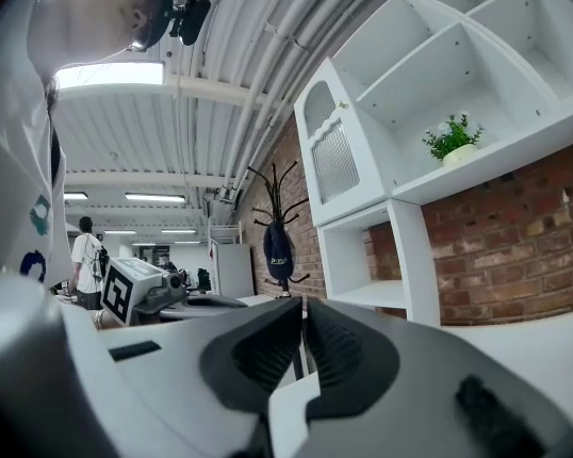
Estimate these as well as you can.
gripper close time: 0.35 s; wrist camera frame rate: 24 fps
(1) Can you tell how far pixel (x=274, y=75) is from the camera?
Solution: 113.4 centimetres.
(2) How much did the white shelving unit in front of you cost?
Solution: I can't tell what the white shelving unit cost just by looking at it.
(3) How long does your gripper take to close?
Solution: 0.35 s
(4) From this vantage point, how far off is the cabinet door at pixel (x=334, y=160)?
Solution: 48.1 centimetres.
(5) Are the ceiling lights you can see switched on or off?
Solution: The ceiling lights are switched on.
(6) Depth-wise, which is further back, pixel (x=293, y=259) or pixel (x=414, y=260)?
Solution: Pixel (x=293, y=259).
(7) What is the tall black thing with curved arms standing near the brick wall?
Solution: A coat rack.
